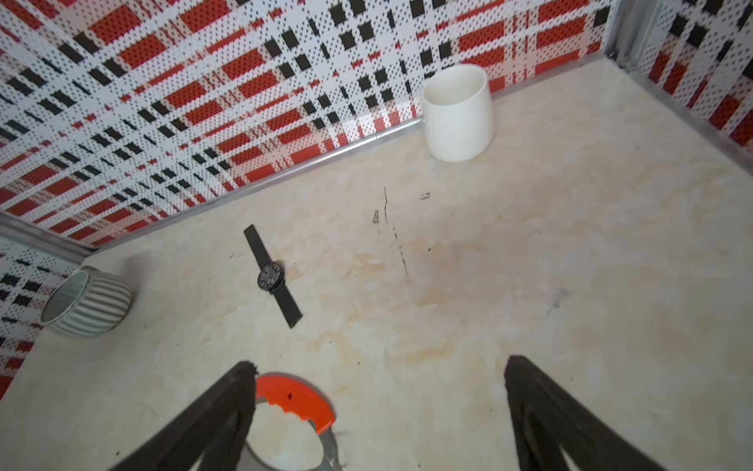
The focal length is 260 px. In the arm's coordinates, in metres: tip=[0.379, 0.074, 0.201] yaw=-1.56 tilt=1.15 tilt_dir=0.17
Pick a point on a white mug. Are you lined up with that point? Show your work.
White mug: pixel (443, 94)
Where the gripper would land if lowered straight down: (454, 423)
Offset right in the image ≈ 0.056 m, after correcting for the viewing angle (in raw pixels, the point is left of the landing spot)
Offset up in the image ≈ 0.345 m
Image right, in the arm's axes = (cos(yaw), sin(yaw)) = (cos(-1.56), sin(-1.56)) = (0.011, -1.000)
Image up, in the arm's axes = (-sin(yaw), cos(yaw)) = (1.000, 0.011)
Move = offset right × image right + offset up × image up = 0.056 × (0.011, -1.000) + 0.345 × (1.000, 0.011) = (0.346, -0.052) m
New position = tip + move = (0.379, 0.074) + (0.346, -0.052) = (0.725, 0.022) m
Length of the move = √(0.346² + (-0.052)²) = 0.350 m
Lined up (within 0.02 m)? 0.350 ≥ 0.02, so no
